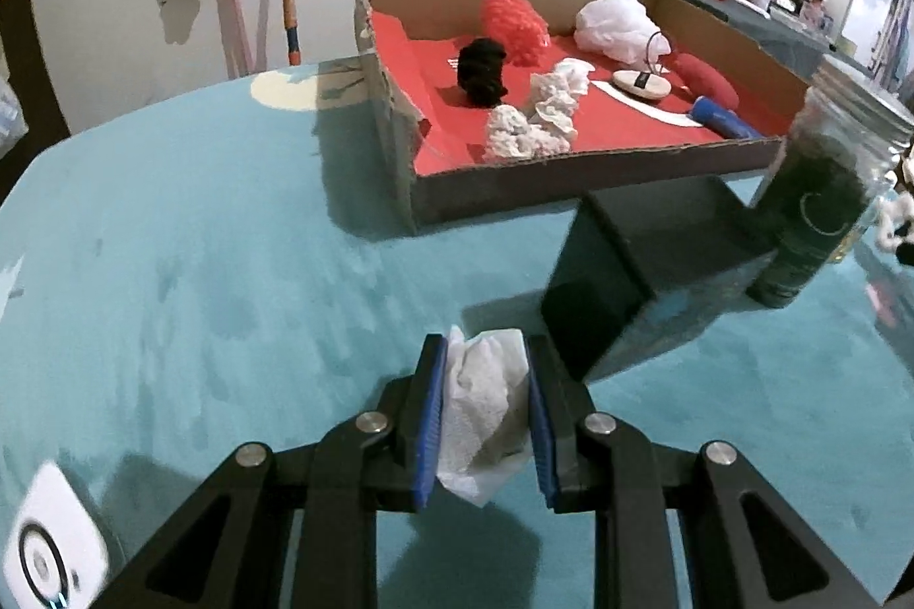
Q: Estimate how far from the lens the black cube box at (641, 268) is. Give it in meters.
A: 0.103 m
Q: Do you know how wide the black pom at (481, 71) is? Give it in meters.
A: 0.031 m
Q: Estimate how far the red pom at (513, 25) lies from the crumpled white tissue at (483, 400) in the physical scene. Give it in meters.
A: 0.298 m
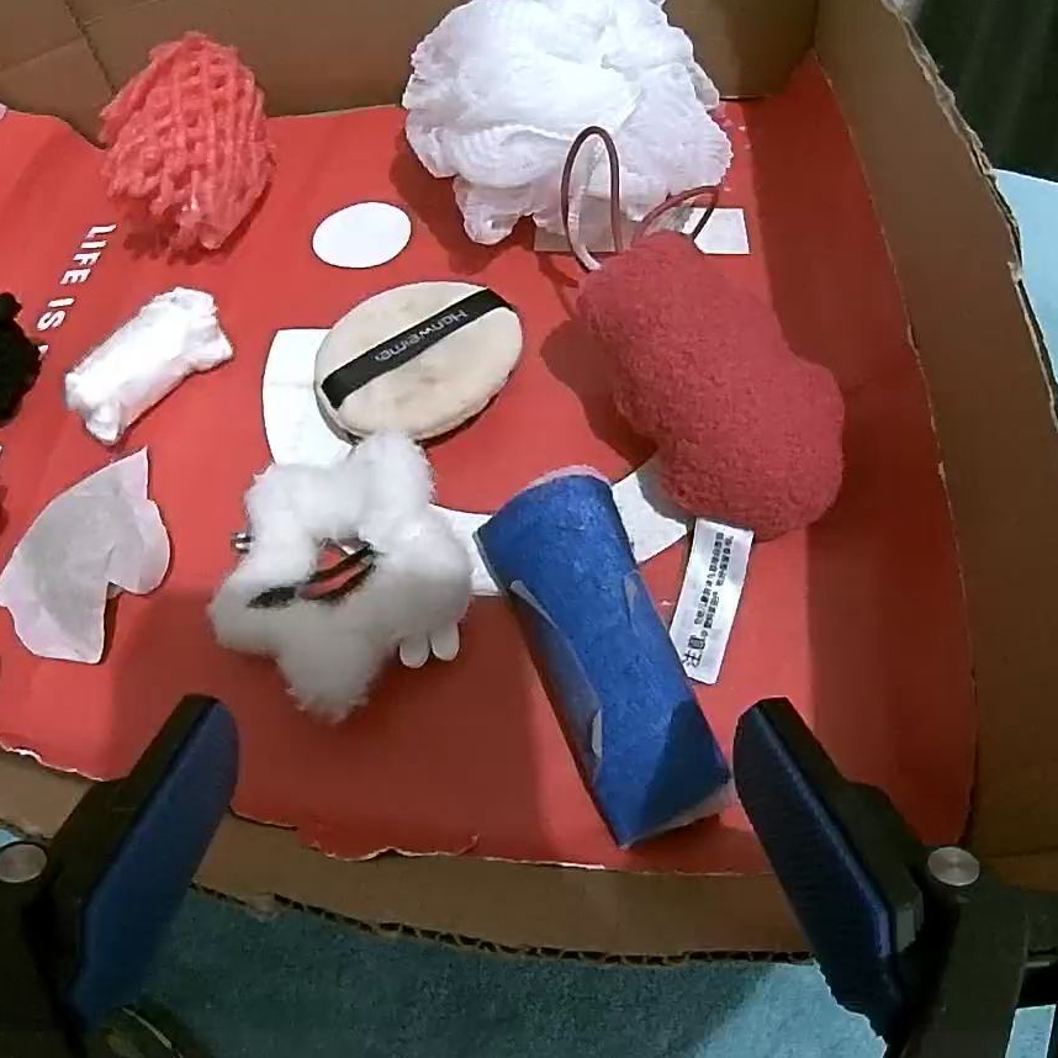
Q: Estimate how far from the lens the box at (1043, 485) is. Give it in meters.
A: 0.093 m
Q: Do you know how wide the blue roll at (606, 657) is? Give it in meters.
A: 0.027 m
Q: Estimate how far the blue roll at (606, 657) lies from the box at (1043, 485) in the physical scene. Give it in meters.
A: 0.085 m
